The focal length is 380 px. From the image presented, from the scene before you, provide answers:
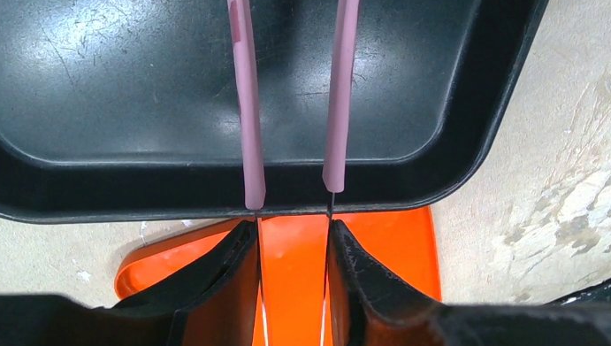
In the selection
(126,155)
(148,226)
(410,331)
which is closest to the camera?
(410,331)

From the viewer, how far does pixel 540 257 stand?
28.1 cm

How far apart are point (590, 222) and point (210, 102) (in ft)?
0.895

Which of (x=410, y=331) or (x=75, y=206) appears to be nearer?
(x=410, y=331)

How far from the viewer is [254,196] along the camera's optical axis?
0.127 metres

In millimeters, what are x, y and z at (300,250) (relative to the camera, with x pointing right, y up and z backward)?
(-3, -47, -233)

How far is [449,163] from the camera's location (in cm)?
19.5

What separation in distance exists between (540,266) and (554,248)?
0.064 ft

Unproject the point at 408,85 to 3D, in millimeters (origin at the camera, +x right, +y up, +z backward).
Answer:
(50, 43, -183)

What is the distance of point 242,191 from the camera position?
0.188 meters

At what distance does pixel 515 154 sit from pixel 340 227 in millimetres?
144

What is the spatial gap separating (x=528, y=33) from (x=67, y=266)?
10.24 inches

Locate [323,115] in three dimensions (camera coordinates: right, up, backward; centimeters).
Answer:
(0.9, 2.8, -18.5)

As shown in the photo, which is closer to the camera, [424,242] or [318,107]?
[318,107]

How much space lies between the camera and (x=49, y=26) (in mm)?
146

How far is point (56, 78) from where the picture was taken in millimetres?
158

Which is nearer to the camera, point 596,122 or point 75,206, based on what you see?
point 75,206

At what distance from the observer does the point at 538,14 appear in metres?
0.146

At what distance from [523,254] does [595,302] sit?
11.5cm

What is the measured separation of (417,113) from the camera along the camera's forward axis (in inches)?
7.58

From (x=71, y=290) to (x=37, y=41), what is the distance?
15.0cm

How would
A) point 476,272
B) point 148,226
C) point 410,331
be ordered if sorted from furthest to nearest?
point 476,272
point 148,226
point 410,331

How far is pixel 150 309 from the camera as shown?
6.6cm
